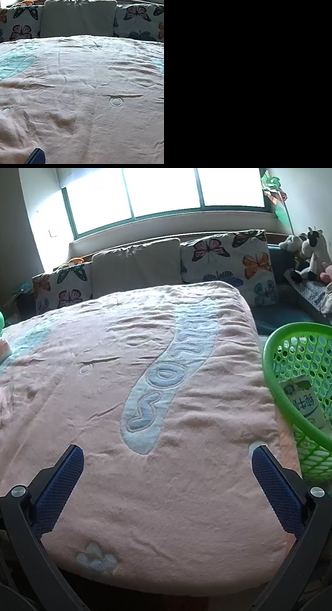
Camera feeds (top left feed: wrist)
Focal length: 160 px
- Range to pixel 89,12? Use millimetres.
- About 1150 mm.
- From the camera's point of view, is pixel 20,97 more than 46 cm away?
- no
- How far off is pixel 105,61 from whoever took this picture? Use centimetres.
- Approximately 45.0 cm.
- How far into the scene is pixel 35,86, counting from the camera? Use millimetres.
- 361 mm from the camera.
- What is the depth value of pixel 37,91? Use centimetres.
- 34.3 cm, roughly.
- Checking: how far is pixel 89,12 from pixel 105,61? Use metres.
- ~0.851 m
